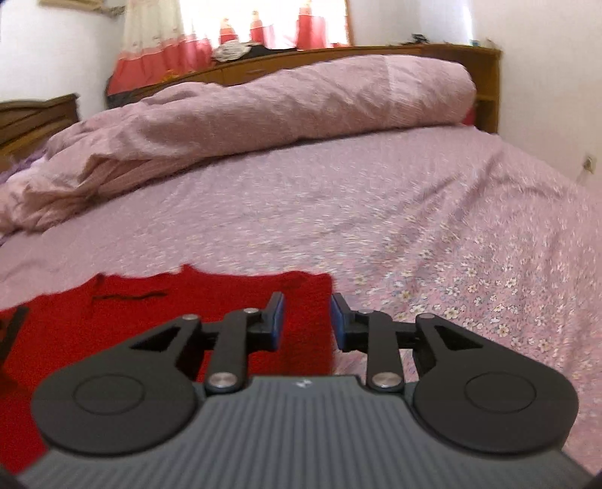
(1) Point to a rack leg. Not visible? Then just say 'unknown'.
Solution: unknown
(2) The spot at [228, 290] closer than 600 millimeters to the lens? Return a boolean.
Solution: true
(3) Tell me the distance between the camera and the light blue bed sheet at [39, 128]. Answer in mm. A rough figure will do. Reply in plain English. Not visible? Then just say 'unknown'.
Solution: unknown
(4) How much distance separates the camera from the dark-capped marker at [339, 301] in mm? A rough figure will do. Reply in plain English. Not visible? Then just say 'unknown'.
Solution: unknown
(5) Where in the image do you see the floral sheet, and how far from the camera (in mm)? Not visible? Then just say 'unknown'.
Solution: [470, 245], 251 millimeters
